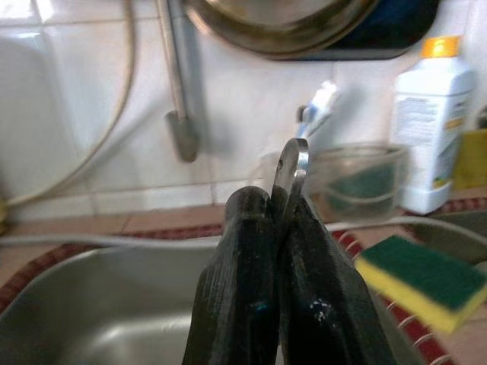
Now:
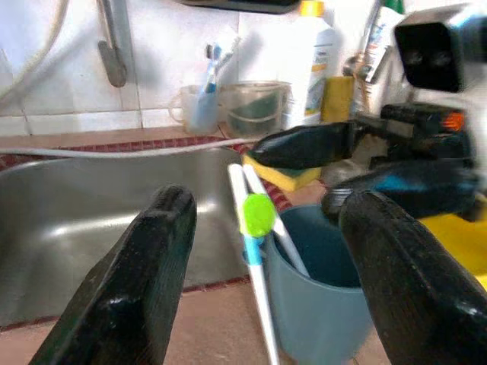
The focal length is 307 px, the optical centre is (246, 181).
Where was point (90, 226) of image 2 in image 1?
[150, 328]
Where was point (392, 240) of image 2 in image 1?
on the gripper
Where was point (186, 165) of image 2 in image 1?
hidden
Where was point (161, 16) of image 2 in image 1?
[241, 76]
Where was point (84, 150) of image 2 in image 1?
[149, 237]
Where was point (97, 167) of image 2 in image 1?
[160, 258]
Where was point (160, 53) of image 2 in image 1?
[238, 118]
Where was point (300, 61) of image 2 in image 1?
[426, 117]
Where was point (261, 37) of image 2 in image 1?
[363, 91]
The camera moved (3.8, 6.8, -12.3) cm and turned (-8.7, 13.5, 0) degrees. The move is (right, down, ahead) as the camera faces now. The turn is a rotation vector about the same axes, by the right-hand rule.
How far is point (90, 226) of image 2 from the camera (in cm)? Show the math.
In image 1: (150, 328)
Lens distortion: small
Without the rotation = (150, 328) rotated by (8.7, -13.5, 0) degrees = (72, 286)
Parallax in y = 286 − 226 = 60 px
Pixels from centre = 286 − 181 = 105 px
Depth = (focal length × move down − pixels from centre × move ahead) ÷ parallax = (307 × 6.8 − 105 × (-12.3)) ÷ 60 = (2087.6 − (-1291.5)) ÷ 60 = 3379.1 ÷ 60 = 56.3 cm
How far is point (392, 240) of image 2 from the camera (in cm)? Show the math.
In image 1: it moves with the camera, so can't triangulate
Depth ≈ 7.3 cm
